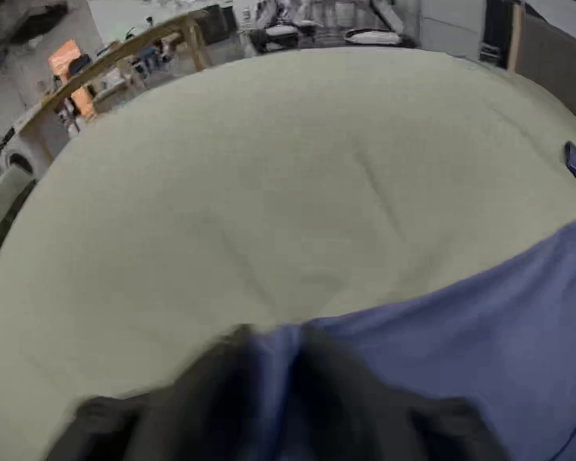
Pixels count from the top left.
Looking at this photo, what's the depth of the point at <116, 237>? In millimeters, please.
198
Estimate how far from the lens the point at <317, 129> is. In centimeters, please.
24.5
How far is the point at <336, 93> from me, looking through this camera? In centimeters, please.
30.7
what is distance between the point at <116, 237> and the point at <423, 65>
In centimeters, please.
71.9
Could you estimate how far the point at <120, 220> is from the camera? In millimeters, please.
212
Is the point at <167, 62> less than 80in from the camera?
no
